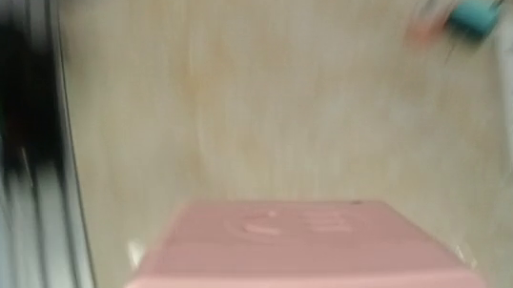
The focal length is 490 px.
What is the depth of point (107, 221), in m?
0.422
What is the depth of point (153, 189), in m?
0.439
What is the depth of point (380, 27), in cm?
53.1
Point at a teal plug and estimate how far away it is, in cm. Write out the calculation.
Position in the image: (474, 16)
Edges: (459, 4), (495, 25)
Apparent size = √((495 − 459)² + (25 − 4)²) = 42 px
Physical size ≈ 4.5 cm
Distance from the camera = focal length × physical size ÷ apparent size = 490 × 4.5 ÷ 42 = 52.5 cm
